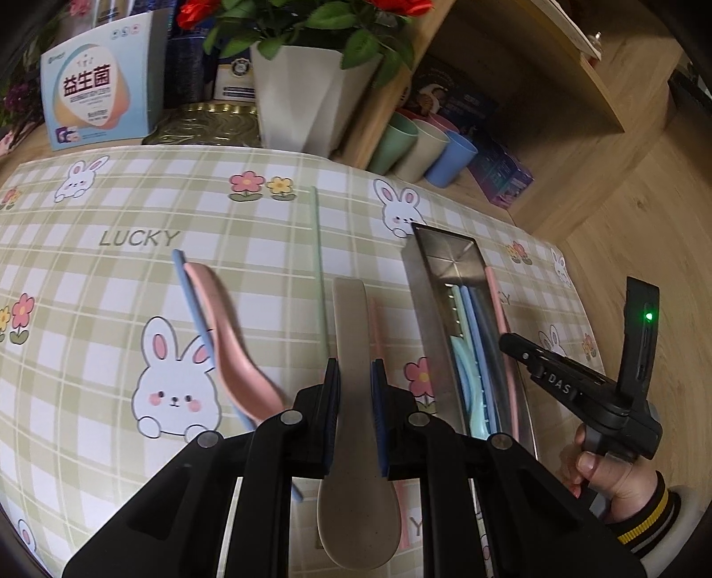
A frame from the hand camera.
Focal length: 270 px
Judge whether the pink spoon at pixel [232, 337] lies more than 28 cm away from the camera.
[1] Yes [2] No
[2]
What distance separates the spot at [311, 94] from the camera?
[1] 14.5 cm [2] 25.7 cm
[2]
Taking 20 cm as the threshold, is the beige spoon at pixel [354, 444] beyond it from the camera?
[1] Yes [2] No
[2]
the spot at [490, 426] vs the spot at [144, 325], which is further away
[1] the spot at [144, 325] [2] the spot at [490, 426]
[2]
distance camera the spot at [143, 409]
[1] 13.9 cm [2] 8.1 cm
[1]
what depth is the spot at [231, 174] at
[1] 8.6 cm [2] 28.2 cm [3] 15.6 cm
[2]
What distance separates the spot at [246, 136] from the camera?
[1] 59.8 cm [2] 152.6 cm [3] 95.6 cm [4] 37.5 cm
[4]
